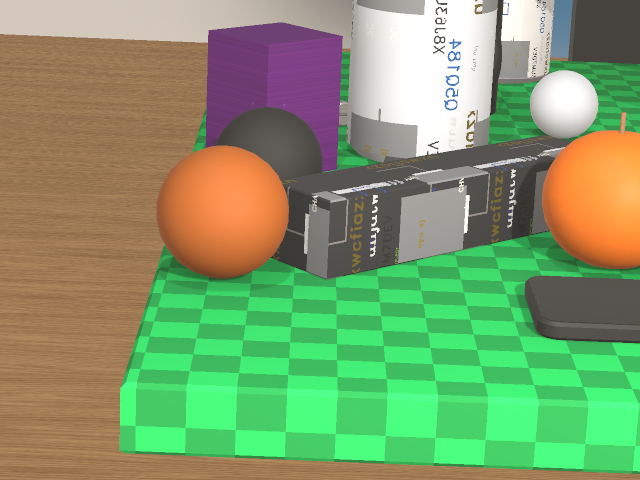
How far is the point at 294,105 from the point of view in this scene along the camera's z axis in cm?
102.4

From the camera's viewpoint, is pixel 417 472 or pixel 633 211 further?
pixel 417 472

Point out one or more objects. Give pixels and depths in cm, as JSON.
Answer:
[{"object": "block", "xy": [276, 78], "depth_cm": 101.0}]

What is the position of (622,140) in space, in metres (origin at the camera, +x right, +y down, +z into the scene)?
(0.143, -0.047, 0.870)

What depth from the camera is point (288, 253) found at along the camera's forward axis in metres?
0.872

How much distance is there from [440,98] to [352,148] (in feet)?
0.256

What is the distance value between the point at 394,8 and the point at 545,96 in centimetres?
14.2

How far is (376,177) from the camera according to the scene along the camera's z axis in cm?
88.9

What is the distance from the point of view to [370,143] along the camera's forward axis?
3.526 feet

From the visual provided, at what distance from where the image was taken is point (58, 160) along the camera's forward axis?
3.967m

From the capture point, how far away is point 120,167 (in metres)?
3.930

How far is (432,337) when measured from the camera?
2.567 ft

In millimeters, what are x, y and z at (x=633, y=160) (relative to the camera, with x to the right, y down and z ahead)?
(147, -37, 859)

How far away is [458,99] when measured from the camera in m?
1.061

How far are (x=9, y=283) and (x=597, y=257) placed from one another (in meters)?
2.353

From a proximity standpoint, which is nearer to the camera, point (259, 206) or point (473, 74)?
point (259, 206)

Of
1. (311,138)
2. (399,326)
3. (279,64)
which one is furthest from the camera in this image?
(279,64)

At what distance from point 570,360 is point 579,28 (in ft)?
10.305
